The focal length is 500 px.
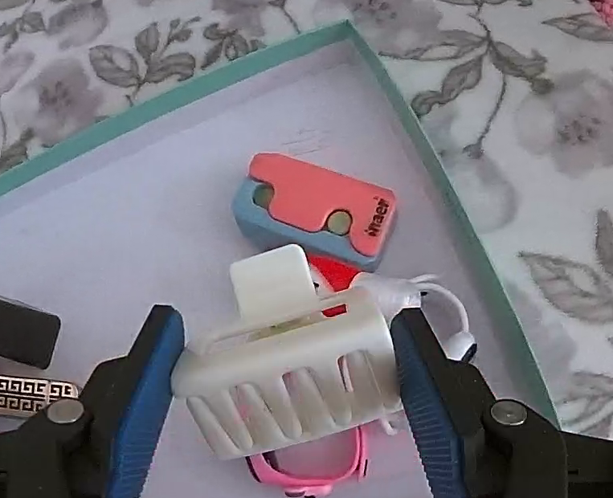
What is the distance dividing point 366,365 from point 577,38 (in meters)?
0.238

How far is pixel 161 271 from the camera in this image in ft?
0.776

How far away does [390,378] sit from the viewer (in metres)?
0.113

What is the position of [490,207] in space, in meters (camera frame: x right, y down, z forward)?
(0.086, -0.018, 0.218)

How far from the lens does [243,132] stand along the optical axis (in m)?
0.252

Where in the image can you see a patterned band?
(16, 397)

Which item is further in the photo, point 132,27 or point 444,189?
point 132,27

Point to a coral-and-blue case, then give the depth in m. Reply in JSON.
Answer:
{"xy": [321, 212], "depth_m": 0.209}

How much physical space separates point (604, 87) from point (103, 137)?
10.86 inches

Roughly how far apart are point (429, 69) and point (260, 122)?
9.5 cm

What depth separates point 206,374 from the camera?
111 mm

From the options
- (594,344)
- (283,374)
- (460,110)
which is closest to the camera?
(283,374)

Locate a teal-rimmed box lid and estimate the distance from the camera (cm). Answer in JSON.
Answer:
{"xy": [459, 222], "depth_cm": 20.0}

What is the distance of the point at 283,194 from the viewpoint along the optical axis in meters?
0.215

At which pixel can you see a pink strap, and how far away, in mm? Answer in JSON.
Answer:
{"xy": [313, 473], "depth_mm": 195}

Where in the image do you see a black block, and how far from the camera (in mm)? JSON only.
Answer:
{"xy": [0, 320], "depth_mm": 195}

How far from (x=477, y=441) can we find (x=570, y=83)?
22.4 centimetres

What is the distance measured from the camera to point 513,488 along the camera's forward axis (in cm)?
6.3

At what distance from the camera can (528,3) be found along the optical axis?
24.9 centimetres

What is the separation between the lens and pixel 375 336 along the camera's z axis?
0.109m

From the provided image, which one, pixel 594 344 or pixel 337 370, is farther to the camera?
pixel 594 344

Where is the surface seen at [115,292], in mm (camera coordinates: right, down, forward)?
(-96, 24, 237)
